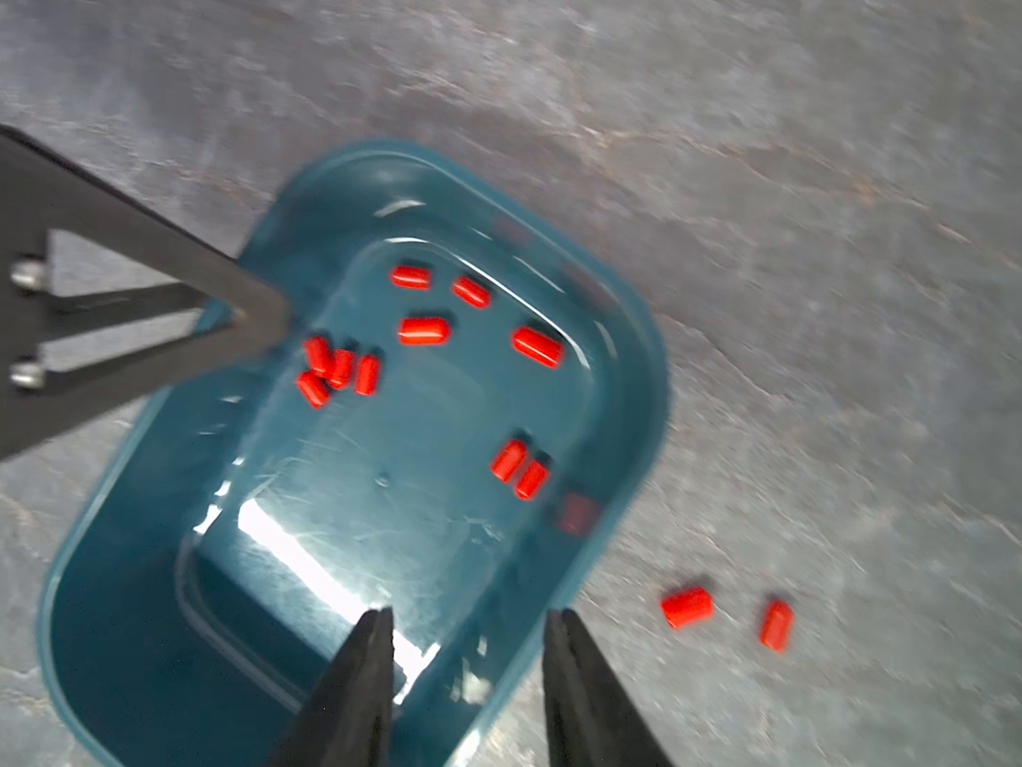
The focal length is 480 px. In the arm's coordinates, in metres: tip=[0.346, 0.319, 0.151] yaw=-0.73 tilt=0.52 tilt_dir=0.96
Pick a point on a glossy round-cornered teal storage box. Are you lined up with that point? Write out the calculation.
Glossy round-cornered teal storage box: at (269, 515)
Where the gripper would land: (483, 502)
Error right in the picture ≈ -0.107 m
Error up in the picture ≈ -0.008 m
Picture right, in the arm's axes = (cos(yaw), sin(yaw)) = (cos(-0.73), sin(-0.73)) = (0.745, -0.667)
Picture up, in the arm's axes = (-sin(yaw), cos(yaw)) = (0.667, 0.745)
Move = error right × picture right + error up × picture up = -0.107 × (0.745, -0.667) + (-0.008) × (0.667, 0.745) = (-0.085, 0.065) m
Target = tip + move = (0.346, 0.319) + (-0.085, 0.065) = (0.261, 0.384) m
Distance to move = √((-0.085)² + 0.065²) = 0.107 m
Lined up (within 0.02 m)? 0.107 ≥ 0.02, so no
